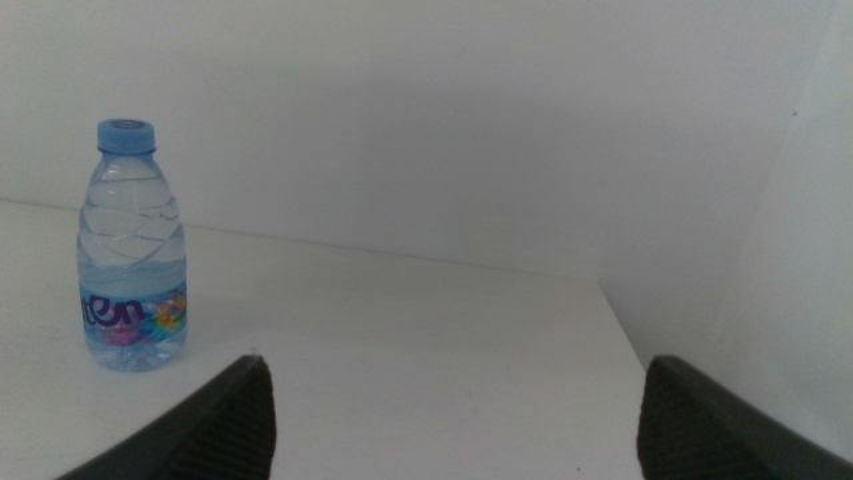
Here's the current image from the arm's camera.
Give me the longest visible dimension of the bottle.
17 centimeters
